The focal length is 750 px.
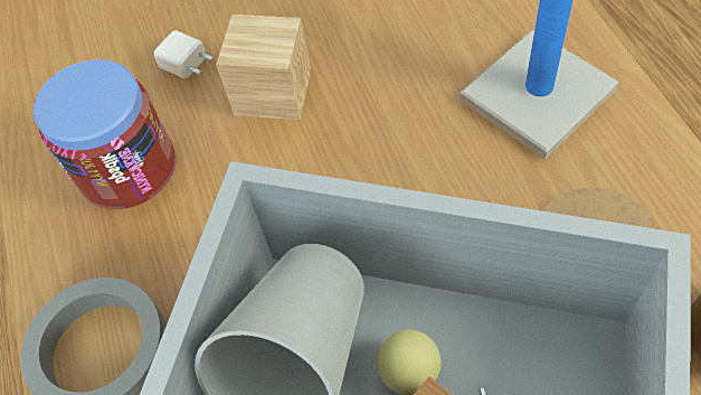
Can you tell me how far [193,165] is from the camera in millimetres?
660

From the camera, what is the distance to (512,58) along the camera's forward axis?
673mm

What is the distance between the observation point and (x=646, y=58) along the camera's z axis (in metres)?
1.81

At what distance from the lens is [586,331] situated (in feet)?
1.79

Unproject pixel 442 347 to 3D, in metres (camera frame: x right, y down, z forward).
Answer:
(0.068, 0.111, 0.551)

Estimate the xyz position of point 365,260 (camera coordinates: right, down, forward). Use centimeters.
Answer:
(1.1, 4.7, 56.3)

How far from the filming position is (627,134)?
0.64 m

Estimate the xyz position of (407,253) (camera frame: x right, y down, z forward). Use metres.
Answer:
(0.041, 0.040, 0.537)

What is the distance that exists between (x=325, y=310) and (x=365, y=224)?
0.256 ft

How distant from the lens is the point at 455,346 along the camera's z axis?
0.55 meters

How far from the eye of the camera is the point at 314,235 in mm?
548

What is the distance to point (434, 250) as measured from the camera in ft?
1.71

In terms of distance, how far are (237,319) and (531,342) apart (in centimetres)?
22.7

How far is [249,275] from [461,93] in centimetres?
25.3

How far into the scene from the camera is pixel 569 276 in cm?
50.8
